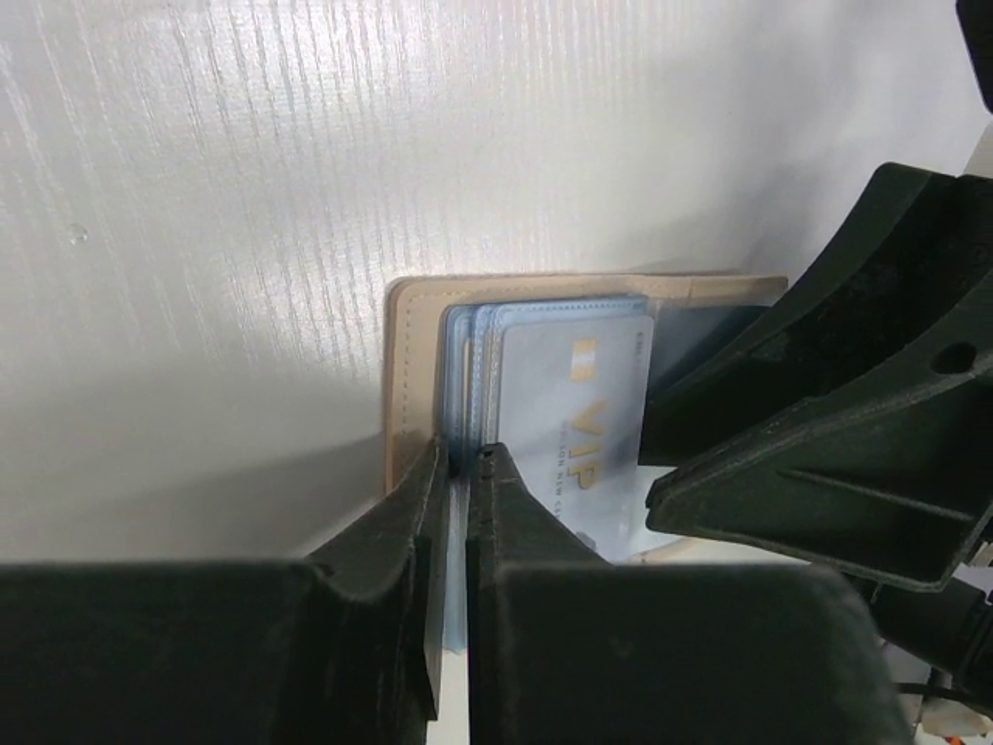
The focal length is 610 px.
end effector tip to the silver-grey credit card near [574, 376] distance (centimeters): 3.4
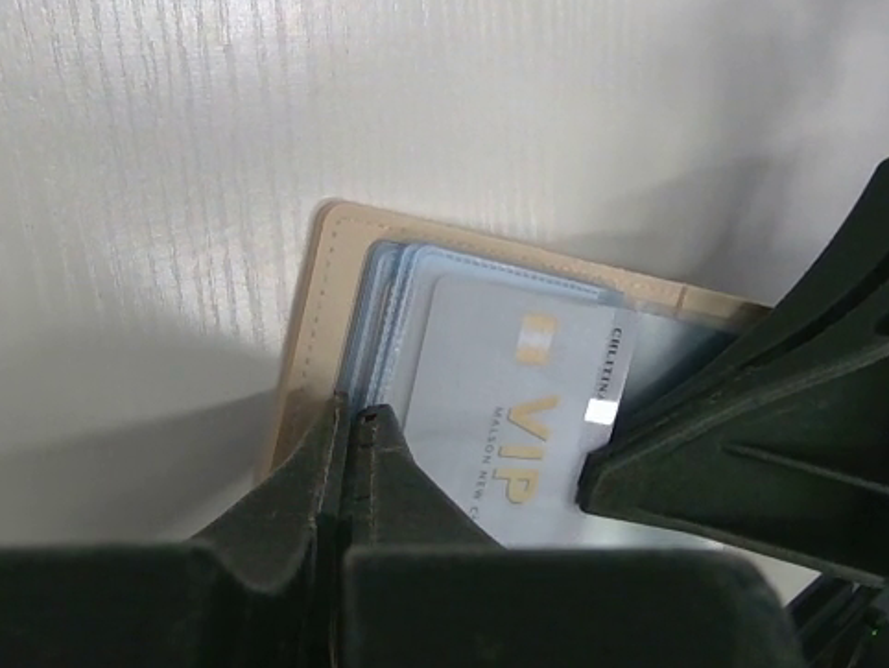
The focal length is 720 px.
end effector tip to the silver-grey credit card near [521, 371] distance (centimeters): 4.1
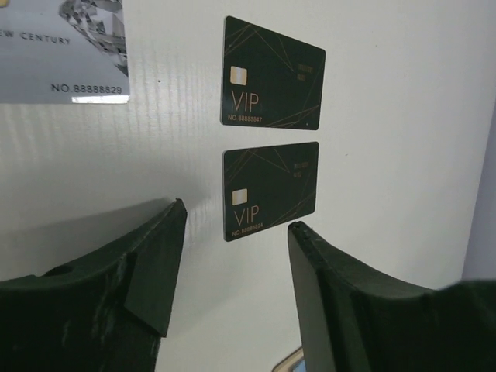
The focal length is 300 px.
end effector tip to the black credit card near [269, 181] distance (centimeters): 5.2
